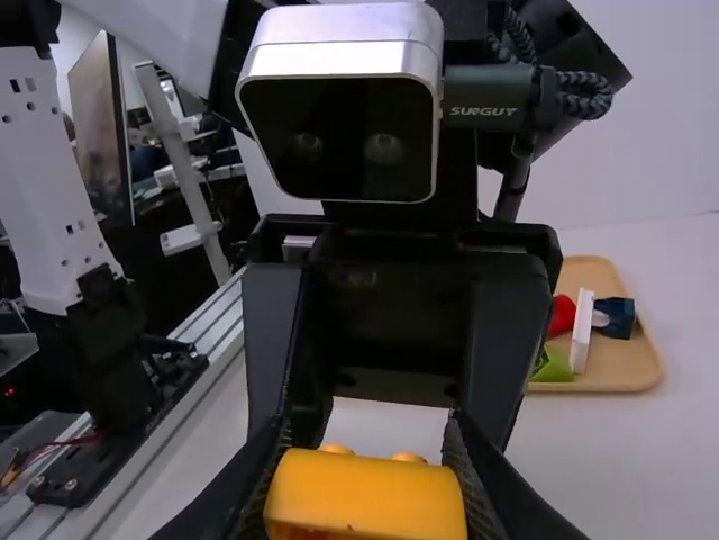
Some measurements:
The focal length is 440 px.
whether the spot at pixel (461, 477) is farther from the viewer than the spot at pixel (19, 107)
(yes/no) No.
Could you estimate how far the block at (365, 495) is from the camera? Use inches. Reply in plain English. The camera is 2.7 in from the block at (365, 495).
Pick the farther one: the spot at pixel (607, 191) or the spot at pixel (680, 397). Reply in plain English. Farther: the spot at pixel (607, 191)
